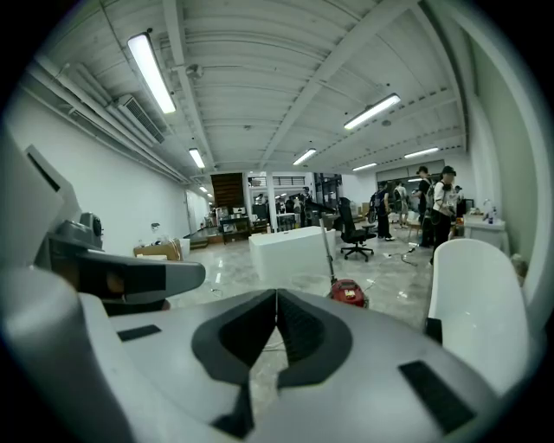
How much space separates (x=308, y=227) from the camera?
278.3cm

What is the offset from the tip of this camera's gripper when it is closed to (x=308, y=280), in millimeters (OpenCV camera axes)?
(431, 743, 1622)

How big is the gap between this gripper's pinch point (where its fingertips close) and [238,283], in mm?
1988

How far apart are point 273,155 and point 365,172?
4.13m

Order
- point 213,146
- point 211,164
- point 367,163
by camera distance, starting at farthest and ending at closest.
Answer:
point 367,163, point 211,164, point 213,146

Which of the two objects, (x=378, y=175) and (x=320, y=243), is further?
(x=378, y=175)

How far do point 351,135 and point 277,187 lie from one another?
3.54m

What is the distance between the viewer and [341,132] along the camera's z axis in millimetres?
2800

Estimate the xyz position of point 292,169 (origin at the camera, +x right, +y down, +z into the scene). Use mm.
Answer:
(548, -2202, 4972)

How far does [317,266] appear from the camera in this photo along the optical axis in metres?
2.12

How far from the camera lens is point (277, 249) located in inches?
72.71

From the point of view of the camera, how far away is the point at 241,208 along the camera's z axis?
17.408 ft

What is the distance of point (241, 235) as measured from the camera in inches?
189.79

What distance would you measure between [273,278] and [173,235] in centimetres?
381.5

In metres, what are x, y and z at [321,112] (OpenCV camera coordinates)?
(0.854, -2.207, 2.054)

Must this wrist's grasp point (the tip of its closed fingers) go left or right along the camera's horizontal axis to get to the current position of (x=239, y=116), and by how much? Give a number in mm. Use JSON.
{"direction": "left", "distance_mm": 733}

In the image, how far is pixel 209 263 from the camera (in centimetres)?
265.0

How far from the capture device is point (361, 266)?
1.89m

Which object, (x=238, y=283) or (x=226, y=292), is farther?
(x=238, y=283)

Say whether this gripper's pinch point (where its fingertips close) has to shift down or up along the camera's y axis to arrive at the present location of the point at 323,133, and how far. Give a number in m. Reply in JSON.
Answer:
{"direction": "up", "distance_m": 2.403}

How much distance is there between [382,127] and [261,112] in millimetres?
2884

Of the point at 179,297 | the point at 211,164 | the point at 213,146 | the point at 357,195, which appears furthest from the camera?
the point at 357,195

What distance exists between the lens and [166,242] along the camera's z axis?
206.6 cm

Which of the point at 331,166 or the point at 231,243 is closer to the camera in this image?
the point at 231,243

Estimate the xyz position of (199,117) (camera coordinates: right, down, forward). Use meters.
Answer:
(-1.319, -1.793, 1.622)

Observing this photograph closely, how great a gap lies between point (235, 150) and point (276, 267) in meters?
3.51

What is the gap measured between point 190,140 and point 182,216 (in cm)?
322.0
